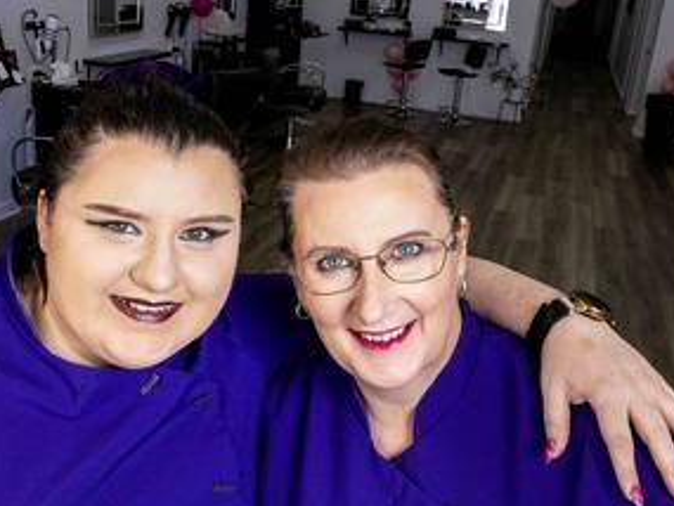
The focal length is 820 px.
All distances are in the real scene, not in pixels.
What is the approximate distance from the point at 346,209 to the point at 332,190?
0.04 meters

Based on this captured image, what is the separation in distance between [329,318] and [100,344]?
1.03 feet

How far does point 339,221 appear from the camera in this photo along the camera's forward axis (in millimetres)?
1133

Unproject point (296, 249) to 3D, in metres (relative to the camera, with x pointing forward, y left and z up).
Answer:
(1.19, 0.06, 0.00)

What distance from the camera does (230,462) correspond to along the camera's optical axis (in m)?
1.09

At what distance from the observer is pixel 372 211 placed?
44.5 inches

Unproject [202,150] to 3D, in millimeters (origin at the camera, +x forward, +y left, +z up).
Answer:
(1096, 185, 140)

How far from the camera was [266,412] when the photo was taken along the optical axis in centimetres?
120

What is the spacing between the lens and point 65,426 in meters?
0.98

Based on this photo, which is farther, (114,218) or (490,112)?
(490,112)

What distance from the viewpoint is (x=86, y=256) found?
1025mm

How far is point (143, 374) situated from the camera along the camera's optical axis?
3.42 feet

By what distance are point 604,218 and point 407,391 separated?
6494mm

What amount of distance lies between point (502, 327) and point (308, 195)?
1.45ft

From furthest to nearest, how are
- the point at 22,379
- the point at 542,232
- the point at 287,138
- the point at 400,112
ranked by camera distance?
the point at 400,112 → the point at 287,138 → the point at 542,232 → the point at 22,379

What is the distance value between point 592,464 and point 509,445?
0.32ft

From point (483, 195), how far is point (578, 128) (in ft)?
14.8

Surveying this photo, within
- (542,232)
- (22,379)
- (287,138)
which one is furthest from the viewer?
(287,138)

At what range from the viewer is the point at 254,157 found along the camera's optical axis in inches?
314

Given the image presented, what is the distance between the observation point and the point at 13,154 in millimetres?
5582

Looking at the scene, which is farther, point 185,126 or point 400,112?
point 400,112

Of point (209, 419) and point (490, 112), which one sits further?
point (490, 112)

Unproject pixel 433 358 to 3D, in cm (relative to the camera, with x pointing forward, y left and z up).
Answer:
(114, -12, -14)
